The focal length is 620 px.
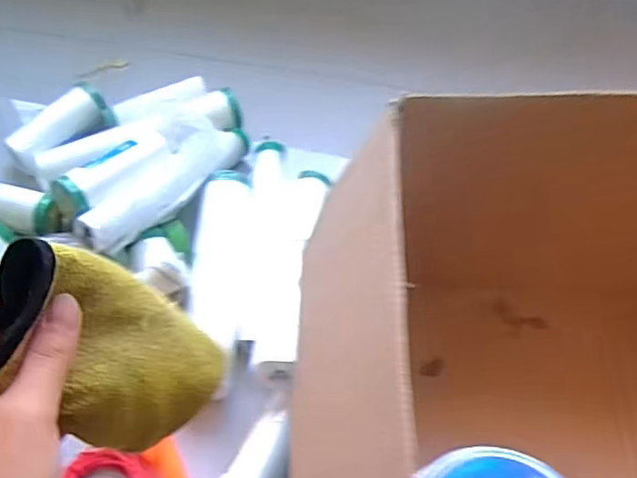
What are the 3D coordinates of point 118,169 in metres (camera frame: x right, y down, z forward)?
(-0.278, -0.097, 0.844)

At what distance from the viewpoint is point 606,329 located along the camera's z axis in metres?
0.82

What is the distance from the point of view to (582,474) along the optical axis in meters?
0.78

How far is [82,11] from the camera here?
2.16 meters

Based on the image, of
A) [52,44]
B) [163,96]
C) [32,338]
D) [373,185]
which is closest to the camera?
[32,338]

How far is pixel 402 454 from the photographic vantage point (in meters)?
0.42

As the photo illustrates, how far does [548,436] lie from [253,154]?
1.824 ft

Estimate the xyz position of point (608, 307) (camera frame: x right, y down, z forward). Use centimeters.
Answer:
(34.7, 8.6, 82.1)

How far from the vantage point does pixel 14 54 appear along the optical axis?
197.6 cm

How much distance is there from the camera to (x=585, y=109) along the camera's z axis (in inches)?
31.79

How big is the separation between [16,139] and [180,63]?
1.121ft

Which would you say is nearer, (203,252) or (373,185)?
(373,185)

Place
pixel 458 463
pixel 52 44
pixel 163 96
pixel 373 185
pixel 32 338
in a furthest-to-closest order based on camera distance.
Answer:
1. pixel 52 44
2. pixel 163 96
3. pixel 373 185
4. pixel 458 463
5. pixel 32 338

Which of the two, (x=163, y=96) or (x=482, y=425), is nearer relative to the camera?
(x=482, y=425)

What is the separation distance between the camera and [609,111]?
2.626 feet

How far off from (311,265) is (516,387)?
32.2 centimetres

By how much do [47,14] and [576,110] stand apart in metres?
1.88

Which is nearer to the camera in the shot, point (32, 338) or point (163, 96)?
point (32, 338)

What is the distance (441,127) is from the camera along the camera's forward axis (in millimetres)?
828

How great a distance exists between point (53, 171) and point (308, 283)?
1.446 feet

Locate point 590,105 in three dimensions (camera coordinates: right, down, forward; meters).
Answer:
(0.312, -0.154, 0.806)

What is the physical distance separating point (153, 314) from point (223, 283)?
52.3 centimetres

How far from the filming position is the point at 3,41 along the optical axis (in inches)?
76.64
